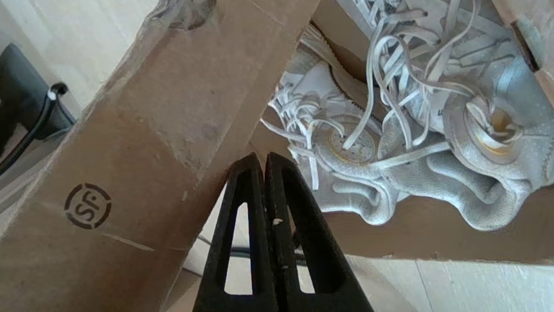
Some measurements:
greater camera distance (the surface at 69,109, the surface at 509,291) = surface at 69,109
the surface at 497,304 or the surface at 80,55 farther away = surface at 80,55
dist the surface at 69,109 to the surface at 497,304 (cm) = 104
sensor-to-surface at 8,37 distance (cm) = 102
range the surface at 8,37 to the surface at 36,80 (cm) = 12
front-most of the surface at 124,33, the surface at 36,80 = surface at 124,33
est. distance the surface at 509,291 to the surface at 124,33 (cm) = 65
